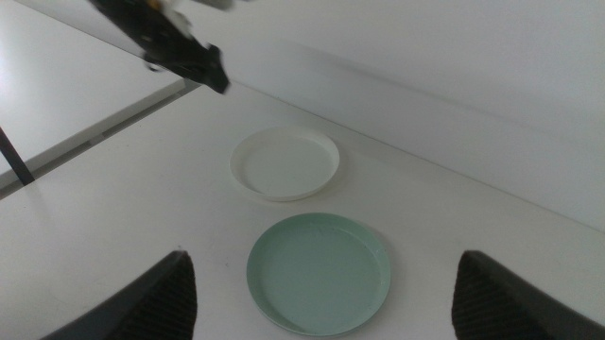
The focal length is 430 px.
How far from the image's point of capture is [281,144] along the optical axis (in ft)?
2.510

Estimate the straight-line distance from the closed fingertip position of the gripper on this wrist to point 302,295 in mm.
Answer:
432

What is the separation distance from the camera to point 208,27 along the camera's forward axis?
2.945 ft

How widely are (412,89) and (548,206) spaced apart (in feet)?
0.870

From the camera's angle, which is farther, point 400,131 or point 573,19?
point 400,131

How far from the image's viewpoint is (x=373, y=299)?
52.9 centimetres

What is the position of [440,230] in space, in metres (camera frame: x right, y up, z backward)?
(0.207, -0.084, -0.615)

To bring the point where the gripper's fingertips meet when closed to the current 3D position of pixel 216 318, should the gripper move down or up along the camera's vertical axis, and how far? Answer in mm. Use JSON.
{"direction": "down", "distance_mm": 144}

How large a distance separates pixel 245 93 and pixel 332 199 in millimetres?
359

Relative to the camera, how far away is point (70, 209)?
653 millimetres

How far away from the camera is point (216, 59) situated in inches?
20.97

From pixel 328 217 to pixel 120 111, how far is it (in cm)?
49.7

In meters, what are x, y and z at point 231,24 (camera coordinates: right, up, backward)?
(-0.129, 0.293, -0.848)

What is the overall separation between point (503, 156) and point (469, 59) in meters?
0.155

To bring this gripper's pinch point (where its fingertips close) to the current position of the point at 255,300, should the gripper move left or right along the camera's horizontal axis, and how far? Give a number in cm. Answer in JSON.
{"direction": "left", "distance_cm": 5.6}

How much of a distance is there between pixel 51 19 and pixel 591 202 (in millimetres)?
1335

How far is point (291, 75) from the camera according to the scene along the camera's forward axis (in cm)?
81.8

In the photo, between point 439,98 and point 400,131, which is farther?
point 400,131

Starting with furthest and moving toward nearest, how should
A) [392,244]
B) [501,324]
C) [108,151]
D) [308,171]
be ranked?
[108,151], [308,171], [392,244], [501,324]

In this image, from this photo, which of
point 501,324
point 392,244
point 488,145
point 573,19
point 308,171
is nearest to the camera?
point 501,324

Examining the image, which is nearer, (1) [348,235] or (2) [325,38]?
(1) [348,235]

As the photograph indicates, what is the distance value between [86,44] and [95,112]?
33.2 cm

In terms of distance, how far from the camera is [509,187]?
0.657 m

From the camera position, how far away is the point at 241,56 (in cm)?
87.9

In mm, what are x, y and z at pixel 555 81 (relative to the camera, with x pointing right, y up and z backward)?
(322, 112, -533)

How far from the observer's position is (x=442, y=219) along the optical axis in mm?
631

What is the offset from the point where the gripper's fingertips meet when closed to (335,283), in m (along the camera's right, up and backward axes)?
(0.042, -0.111, -0.427)
